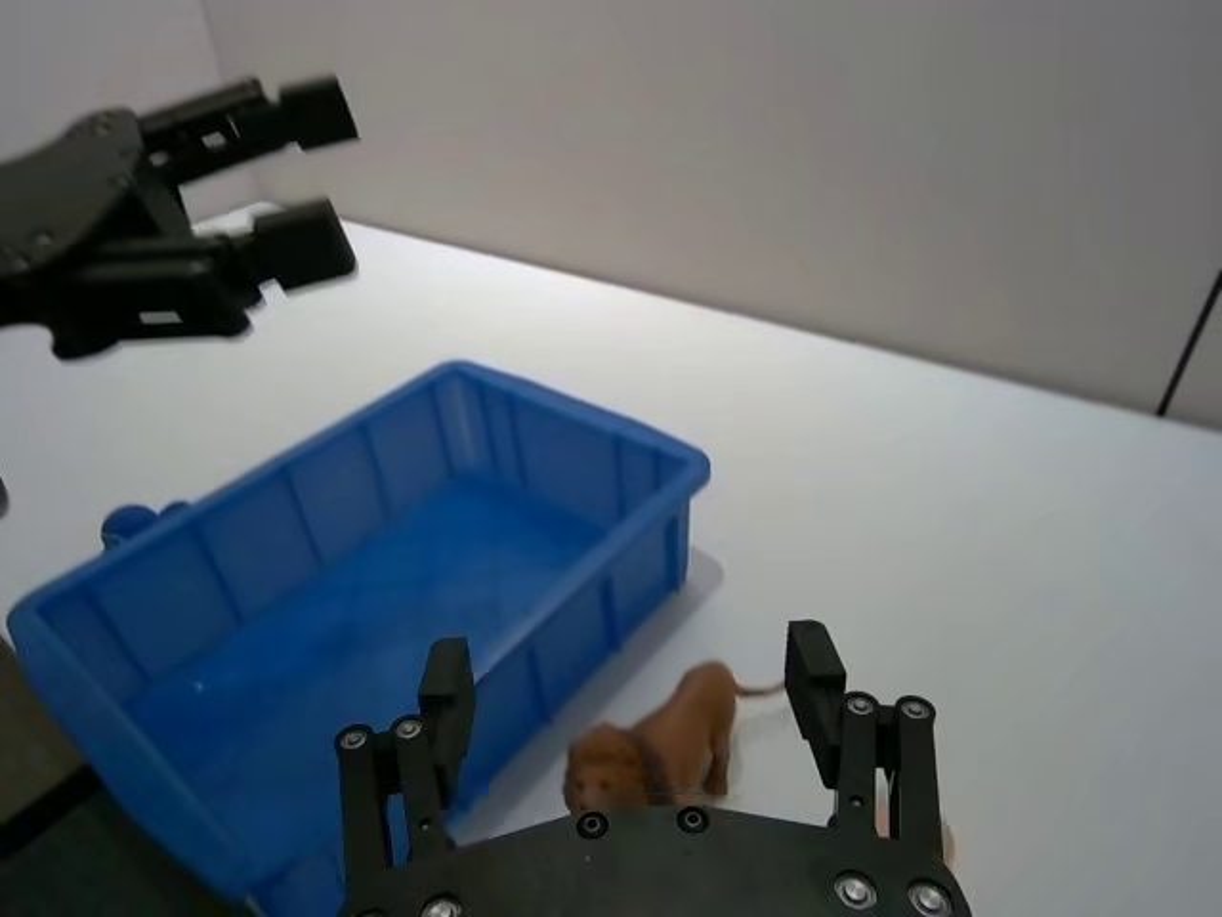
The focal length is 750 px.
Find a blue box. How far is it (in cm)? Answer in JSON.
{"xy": [575, 409], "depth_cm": 38.3}
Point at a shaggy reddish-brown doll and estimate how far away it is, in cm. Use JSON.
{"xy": [653, 747], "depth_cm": 24.1}
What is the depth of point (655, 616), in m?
0.361
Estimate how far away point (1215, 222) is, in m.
0.391
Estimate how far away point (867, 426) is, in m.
0.472
